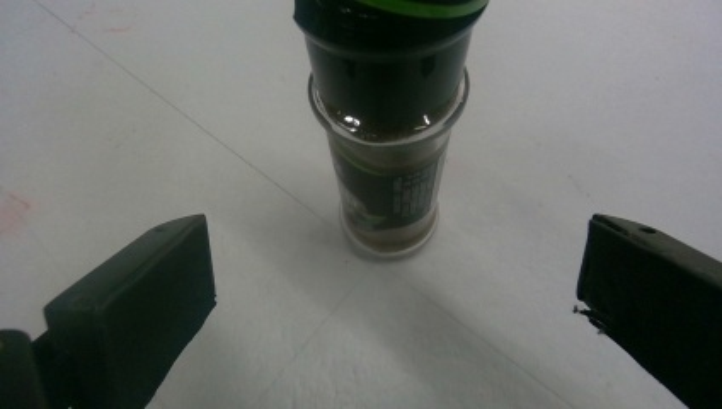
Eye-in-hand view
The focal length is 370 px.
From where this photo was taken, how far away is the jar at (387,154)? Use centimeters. Roughly 9.5 cm.
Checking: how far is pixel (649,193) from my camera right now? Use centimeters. 16.0 cm.
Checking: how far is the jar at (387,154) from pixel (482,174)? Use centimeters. That's roughly 9.2 cm.
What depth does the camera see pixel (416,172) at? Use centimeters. Its depth is about 10.5 cm.
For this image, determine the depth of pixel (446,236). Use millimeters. I'd estimate 158 mm.
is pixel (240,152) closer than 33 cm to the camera Yes
